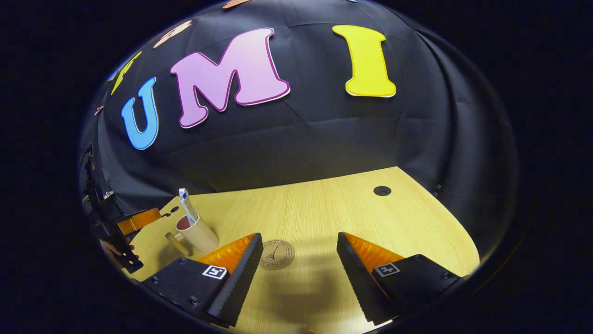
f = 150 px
Which is the far one, pixel (381,195) or pixel (206,208)? Use a full sentence. Between pixel (381,195) and pixel (206,208), the greater distance from the camera belongs to pixel (206,208).
Pixel (330,198) and pixel (271,229): which of them is farther from the lens? Use a full sentence. Looking at pixel (330,198) and pixel (271,229), the one further back is pixel (330,198).
i need the depth for pixel (338,170)
Use a full sentence. Pixel (338,170) appears at a camera distance of 0.509 metres.
Say whether pixel (275,106) sits closer to the lens than pixel (206,266) does. Nope
Compute the norm of the vector from pixel (206,266) to pixel (271,229). Use a full sentence. The distance separating pixel (206,266) and pixel (271,229) is roughly 0.303 metres.
